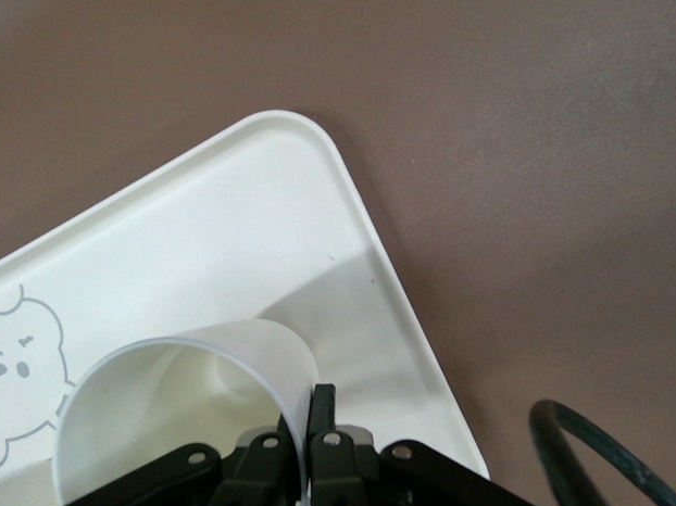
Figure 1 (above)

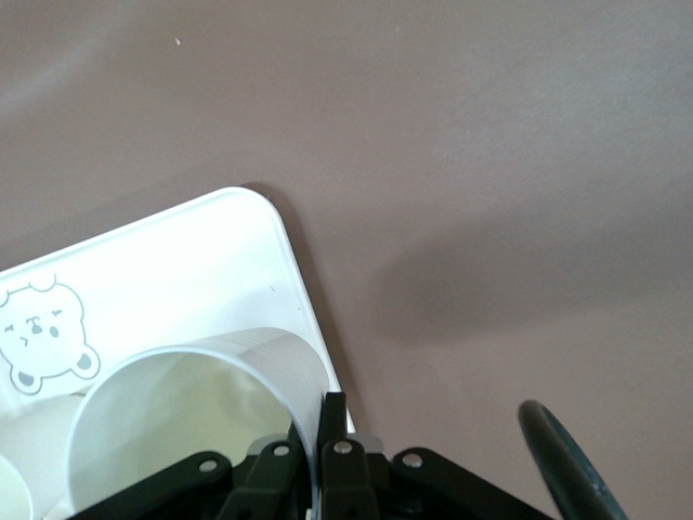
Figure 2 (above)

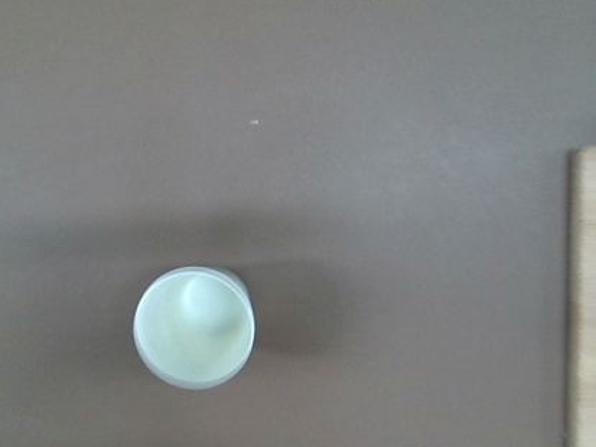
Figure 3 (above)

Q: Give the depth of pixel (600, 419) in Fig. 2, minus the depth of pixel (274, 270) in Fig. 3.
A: -15.7 centimeters
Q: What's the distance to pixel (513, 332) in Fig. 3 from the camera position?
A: 41.9 centimeters
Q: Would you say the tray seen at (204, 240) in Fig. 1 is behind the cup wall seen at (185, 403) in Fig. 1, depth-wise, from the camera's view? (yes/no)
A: yes
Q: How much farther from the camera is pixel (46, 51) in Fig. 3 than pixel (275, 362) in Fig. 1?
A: 28.5 centimeters
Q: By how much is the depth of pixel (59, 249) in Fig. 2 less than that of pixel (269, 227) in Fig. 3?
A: 10.2 centimeters
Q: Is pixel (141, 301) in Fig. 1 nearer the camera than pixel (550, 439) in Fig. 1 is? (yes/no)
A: no
